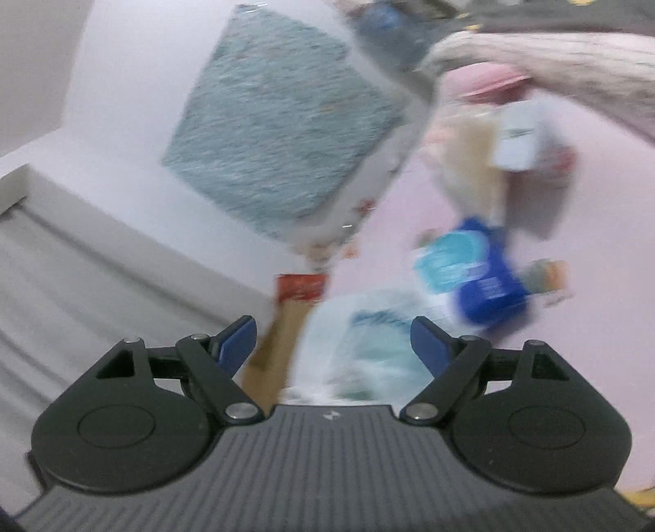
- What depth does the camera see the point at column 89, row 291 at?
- About 1.335 m from the camera.
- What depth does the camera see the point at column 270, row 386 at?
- About 0.654 m from the camera.
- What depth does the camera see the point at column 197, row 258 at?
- About 1.664 m from the camera.
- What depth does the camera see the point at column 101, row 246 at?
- About 1.523 m from the camera.
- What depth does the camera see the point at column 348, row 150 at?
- About 1.853 m from the camera.
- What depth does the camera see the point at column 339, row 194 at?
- About 2.024 m from the camera.
